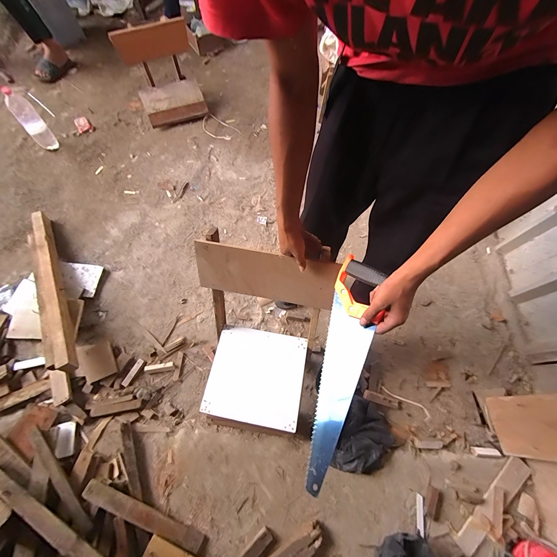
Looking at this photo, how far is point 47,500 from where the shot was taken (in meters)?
0.76

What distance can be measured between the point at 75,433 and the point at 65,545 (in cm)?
32.0

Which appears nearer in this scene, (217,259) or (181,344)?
(217,259)

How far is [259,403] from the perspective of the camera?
0.80 meters

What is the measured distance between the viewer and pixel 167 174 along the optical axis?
141.9 cm

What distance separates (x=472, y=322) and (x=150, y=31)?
2080 mm

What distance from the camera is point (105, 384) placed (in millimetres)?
977

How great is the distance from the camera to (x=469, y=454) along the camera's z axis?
35.98 inches

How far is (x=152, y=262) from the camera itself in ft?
3.99

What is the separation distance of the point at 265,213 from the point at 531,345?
1289 mm

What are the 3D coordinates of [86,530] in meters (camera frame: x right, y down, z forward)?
(-0.550, 0.722, 0.742)

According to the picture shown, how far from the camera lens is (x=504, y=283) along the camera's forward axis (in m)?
1.20

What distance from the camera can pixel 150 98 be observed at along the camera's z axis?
1503 millimetres

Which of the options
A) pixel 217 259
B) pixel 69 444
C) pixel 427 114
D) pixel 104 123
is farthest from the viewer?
pixel 104 123

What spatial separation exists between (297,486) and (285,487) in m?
0.04

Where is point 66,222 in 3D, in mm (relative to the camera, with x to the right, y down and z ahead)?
(-1023, -269, 1251)

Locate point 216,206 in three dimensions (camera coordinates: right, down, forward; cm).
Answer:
(-32.6, -37.5, 135.5)

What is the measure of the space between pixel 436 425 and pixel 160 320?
3.798 feet

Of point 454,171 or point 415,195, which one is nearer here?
point 454,171

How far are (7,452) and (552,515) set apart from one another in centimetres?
170.6

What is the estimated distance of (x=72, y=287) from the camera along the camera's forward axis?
1.09m

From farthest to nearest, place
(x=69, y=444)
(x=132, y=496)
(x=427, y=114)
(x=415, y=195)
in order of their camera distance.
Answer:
(x=69, y=444), (x=132, y=496), (x=415, y=195), (x=427, y=114)
